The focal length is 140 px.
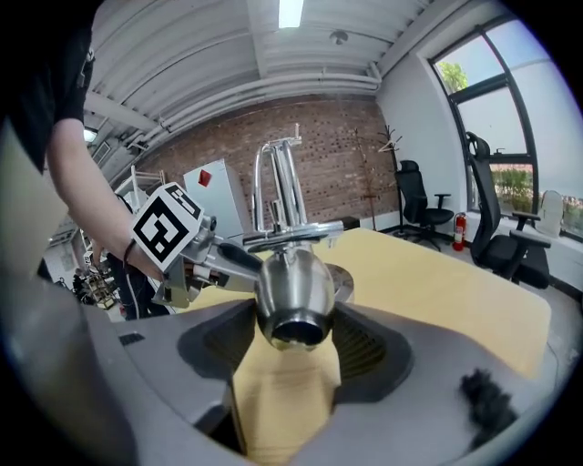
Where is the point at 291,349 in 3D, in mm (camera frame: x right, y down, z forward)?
(-1, 74, 74)

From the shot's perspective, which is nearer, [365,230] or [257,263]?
[257,263]

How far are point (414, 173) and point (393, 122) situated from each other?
1054 millimetres

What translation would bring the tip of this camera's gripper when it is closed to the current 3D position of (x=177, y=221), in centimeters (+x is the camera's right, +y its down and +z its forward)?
(-10.7, -6.6, 0.3)

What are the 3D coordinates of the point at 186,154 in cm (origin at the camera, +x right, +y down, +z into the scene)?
(-178.2, -133.2, 172.7)

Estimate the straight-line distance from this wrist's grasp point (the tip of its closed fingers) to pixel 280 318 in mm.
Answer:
31

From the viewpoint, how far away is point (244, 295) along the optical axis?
298 mm

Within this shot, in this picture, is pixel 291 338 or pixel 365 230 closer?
pixel 291 338

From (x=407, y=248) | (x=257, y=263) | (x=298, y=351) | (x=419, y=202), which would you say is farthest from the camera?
(x=419, y=202)

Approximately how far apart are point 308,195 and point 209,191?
1361 mm

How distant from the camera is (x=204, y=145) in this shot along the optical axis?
5.677ft

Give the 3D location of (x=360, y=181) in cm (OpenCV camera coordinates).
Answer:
(108.5, -87.1, 203.5)

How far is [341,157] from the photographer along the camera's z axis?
1.92 m

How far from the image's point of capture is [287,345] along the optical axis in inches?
2.91

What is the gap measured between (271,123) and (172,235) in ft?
7.78

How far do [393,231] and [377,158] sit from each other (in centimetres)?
132.8

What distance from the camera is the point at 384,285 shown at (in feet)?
0.71

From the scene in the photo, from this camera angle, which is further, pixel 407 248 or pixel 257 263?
pixel 407 248

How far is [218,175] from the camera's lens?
4.306ft

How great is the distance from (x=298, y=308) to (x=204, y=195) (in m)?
1.68

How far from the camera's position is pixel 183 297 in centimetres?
13.3

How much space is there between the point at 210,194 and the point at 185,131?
5.312 feet

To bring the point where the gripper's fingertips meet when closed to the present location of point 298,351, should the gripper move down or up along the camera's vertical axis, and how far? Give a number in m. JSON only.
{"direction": "down", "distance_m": 0.024}

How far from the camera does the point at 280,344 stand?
0.244ft

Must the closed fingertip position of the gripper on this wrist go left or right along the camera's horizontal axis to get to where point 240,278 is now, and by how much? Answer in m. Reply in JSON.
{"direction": "left", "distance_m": 0.059}

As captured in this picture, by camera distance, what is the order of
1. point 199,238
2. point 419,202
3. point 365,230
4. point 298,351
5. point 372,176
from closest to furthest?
point 298,351 → point 199,238 → point 365,230 → point 419,202 → point 372,176

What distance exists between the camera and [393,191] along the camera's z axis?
211.8cm
